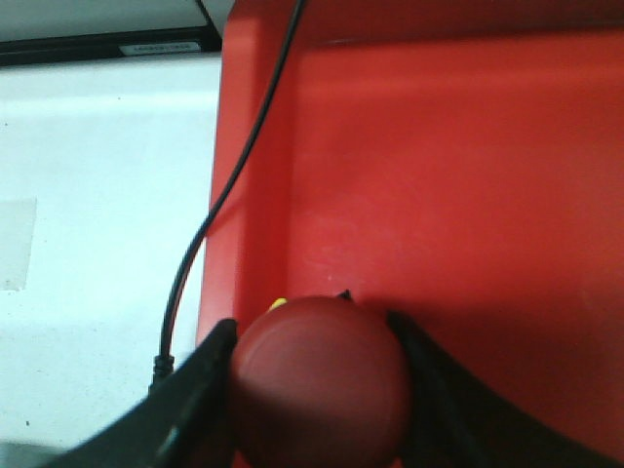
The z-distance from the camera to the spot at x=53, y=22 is 218mm.
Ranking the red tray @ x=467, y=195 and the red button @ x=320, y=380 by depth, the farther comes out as the red tray.
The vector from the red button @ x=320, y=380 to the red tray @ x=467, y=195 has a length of 116mm.
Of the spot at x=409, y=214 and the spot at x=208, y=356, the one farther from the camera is the spot at x=409, y=214.
